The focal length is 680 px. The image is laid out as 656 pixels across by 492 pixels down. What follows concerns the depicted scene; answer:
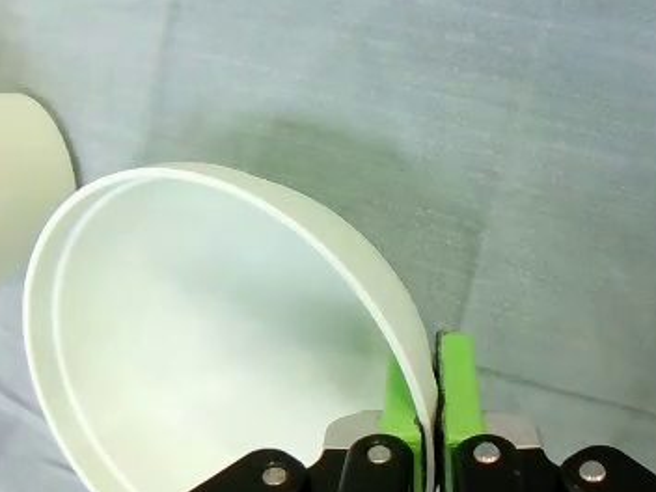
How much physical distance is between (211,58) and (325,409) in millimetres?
105

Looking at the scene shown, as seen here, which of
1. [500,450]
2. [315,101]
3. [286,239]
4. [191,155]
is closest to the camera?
[500,450]

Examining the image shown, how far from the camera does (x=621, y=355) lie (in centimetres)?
16.4

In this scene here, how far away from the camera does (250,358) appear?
0.179m

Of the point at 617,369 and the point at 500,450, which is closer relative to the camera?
the point at 500,450

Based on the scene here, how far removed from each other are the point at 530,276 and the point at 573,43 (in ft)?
0.198

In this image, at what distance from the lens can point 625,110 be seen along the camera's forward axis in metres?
0.145

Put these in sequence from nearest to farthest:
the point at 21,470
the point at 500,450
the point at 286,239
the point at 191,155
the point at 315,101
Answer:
the point at 500,450 → the point at 286,239 → the point at 315,101 → the point at 191,155 → the point at 21,470

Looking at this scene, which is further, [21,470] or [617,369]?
[21,470]

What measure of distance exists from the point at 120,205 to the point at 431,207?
80 mm

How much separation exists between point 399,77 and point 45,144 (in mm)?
124

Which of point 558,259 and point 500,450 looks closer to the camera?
point 500,450

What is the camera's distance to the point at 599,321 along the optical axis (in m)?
0.164

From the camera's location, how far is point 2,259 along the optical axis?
7.90 inches

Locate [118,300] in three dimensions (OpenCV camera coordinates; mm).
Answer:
(-57, 15, 178)

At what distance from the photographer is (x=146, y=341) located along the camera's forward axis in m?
0.182

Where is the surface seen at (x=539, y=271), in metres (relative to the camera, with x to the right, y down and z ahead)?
(0.054, 0.007, 0.167)

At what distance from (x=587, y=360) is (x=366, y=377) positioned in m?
0.059

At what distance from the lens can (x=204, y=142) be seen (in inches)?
7.97

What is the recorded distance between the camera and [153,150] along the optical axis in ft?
0.695

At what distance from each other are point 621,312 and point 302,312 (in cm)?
8.1

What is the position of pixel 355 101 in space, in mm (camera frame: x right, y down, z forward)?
(7, -39, 178)

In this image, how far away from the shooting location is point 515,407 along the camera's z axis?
179mm
